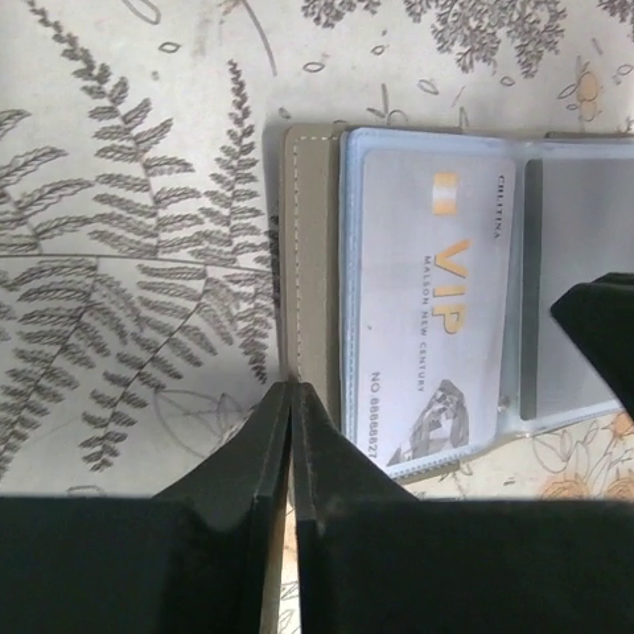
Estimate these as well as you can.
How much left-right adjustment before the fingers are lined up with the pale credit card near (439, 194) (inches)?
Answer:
The left-right offset of the pale credit card with respect to the end effector is 1.6 inches right.
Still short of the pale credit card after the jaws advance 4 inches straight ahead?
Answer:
no
